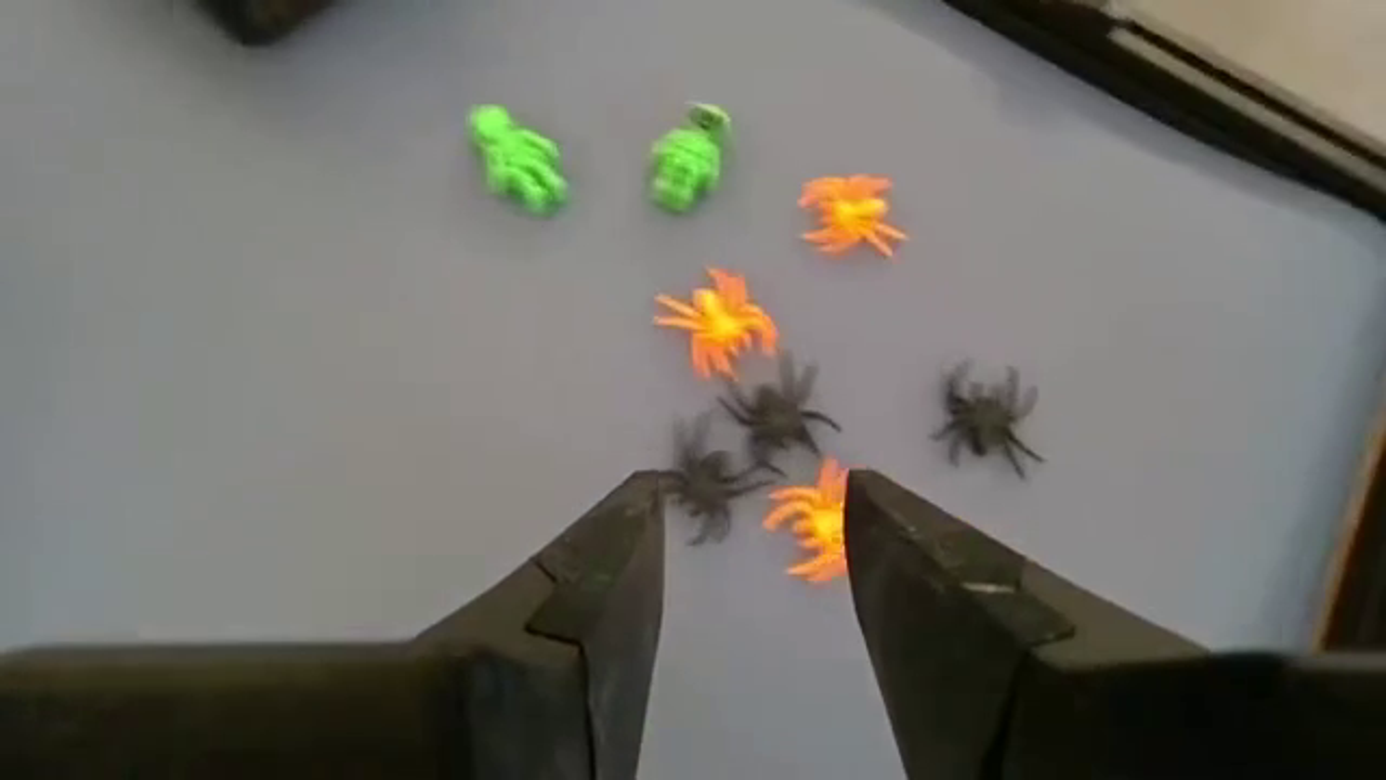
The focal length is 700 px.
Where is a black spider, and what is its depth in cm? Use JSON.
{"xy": [772, 414], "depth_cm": 19.3}
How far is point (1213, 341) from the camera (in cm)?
21.2
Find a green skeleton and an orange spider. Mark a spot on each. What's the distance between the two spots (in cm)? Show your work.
Green skeleton: at (522, 154), depth ≈ 20.4 cm
Orange spider: at (720, 317), depth ≈ 20.0 cm
Offset in the image plane ≈ 7.4 cm
Depth offset = 20.4 - 20.0 = 0.4 cm
Straight-line distance = √(offset in the image plane² + depth offset²) = √(7.4² + 0.4²) = 7.4 cm
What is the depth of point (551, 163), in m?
0.208
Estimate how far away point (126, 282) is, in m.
0.190
